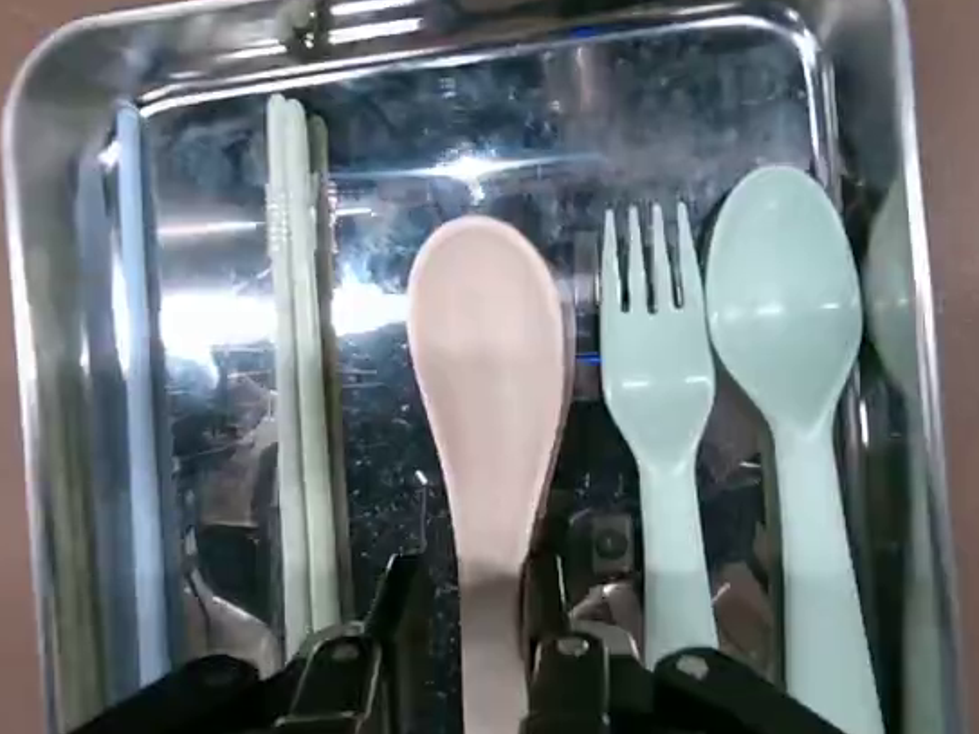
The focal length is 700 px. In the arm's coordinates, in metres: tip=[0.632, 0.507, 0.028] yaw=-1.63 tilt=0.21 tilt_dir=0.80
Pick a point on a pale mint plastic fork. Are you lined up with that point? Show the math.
Pale mint plastic fork: pixel (655, 383)
Where the gripper would land: (479, 584)
Error right in the image ≈ 0.039 m
Error up in the image ≈ 0.044 m
Image right, in the arm's axes = (cos(yaw), sin(yaw)) = (cos(-1.63), sin(-1.63)) = (-0.059, -0.998)
Image up, in the arm's axes = (-sin(yaw), cos(yaw)) = (0.998, -0.059)
Move = error right × image right + error up × image up = 0.039 × (-0.059, -0.998) + 0.044 × (0.998, -0.059) = (0.042, -0.042) m
New position = tip + move = (0.632, 0.507) + (0.042, -0.042) = (0.674, 0.465) m
Distance to move = √(0.042² + (-0.042)²) = 0.059 m
Lined up (within 0.02 m)? 0.059 ≥ 0.02, so no
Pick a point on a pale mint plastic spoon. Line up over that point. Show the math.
Pale mint plastic spoon: pixel (788, 356)
Where the gripper would land: (479, 584)
Error right in the image ≈ 0.068 m
Error up in the image ≈ 0.050 m
Image right, in the arm's axes = (cos(yaw), sin(yaw)) = (cos(-1.63), sin(-1.63)) = (-0.059, -0.998)
Image up, in the arm's axes = (-sin(yaw), cos(yaw)) = (0.998, -0.059)
Move = error right × image right + error up × image up = 0.068 × (-0.059, -0.998) + 0.050 × (0.998, -0.059) = (0.046, -0.071) m
New position = tip + move = (0.632, 0.507) + (0.046, -0.071) = (0.678, 0.436) m
Distance to move = √(0.046² + (-0.071)²) = 0.085 m
Lined up already (within 0.02 m)? 0.085 ≥ 0.02, so no
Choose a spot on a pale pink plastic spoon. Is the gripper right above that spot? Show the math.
Pale pink plastic spoon: pixel (489, 383)
Where the gripper would land: (479, 584)
Error right in the image ≈ 0.004 m
Error up in the image ≈ 0.045 m
Image right, in the arm's axes = (cos(yaw), sin(yaw)) = (cos(-1.63), sin(-1.63)) = (-0.059, -0.998)
Image up, in the arm's axes = (-sin(yaw), cos(yaw)) = (0.998, -0.059)
Move = error right × image right + error up × image up = 0.004 × (-0.059, -0.998) + 0.045 × (0.998, -0.059) = (0.045, -0.007) m
New position = tip + move = (0.632, 0.507) + (0.045, -0.007) = (0.677, 0.500) m
Distance to move = √(0.045² + (-0.007)²) = 0.046 m
Lined up (within 0.02 m)? 0.046 ≥ 0.02, so no
